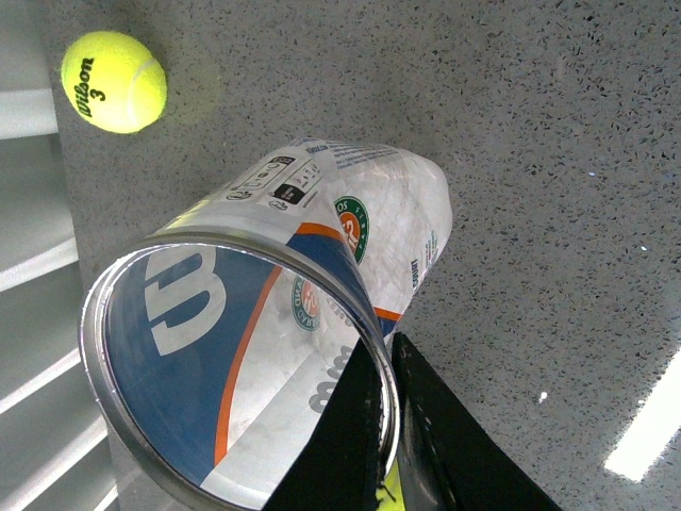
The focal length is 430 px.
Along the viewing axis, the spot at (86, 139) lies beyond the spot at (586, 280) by 13.1 centimeters.
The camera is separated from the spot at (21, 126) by 37.8 centimeters.
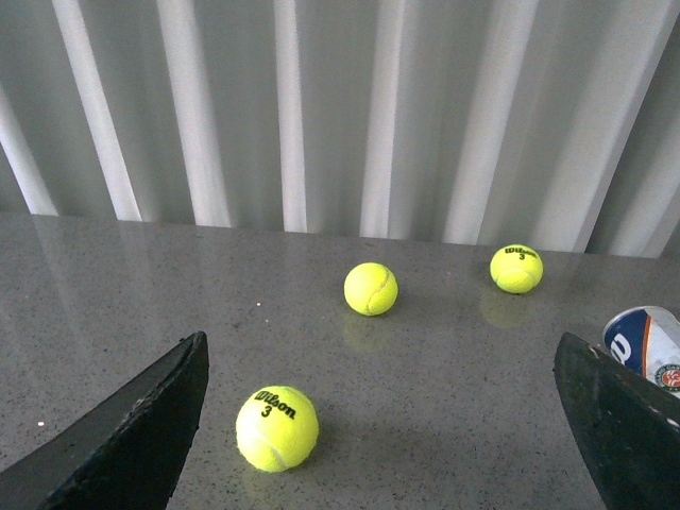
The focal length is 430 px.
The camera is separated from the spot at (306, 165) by 65.1 centimeters.
